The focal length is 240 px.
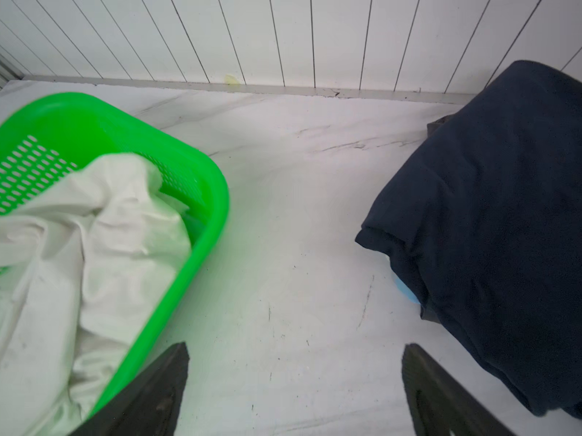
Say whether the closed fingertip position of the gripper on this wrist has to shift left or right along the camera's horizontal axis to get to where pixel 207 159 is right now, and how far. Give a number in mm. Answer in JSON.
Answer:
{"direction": "left", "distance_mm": 82}

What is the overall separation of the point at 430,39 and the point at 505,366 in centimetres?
35.9

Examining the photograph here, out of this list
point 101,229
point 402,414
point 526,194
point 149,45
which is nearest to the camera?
point 526,194

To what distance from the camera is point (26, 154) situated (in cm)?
29.4

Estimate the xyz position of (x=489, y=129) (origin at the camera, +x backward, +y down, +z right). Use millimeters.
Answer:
(-229, -79, 189)

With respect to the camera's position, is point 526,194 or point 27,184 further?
point 27,184

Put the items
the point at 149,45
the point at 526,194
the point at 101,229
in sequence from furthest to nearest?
the point at 149,45
the point at 101,229
the point at 526,194

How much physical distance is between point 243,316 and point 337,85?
37.1cm

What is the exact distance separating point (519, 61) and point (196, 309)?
0.446m

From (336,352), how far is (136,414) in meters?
0.233

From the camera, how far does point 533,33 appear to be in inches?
11.59

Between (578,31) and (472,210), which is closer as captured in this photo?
(472,210)

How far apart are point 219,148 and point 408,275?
1.053 feet

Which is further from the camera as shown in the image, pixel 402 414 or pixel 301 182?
pixel 301 182

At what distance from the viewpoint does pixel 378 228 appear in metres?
0.228

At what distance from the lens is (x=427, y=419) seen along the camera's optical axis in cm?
7.9

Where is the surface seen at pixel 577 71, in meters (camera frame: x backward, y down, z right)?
(-0.319, -0.183, 0.382)

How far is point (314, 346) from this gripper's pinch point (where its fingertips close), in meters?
0.194

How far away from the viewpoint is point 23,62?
0.528 metres

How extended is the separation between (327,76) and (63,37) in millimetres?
487

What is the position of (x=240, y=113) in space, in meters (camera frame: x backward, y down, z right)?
(-0.416, -0.167, -0.085)

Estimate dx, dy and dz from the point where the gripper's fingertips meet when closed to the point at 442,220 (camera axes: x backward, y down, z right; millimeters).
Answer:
(-117, -47, 132)

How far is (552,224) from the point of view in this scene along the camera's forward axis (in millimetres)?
196

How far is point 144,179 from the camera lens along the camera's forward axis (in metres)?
0.266

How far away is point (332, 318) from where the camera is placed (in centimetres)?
27.7

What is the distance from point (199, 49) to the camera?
1.355 ft

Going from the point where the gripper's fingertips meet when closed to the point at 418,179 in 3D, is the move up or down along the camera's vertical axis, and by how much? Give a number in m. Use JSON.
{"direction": "up", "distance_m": 0.083}
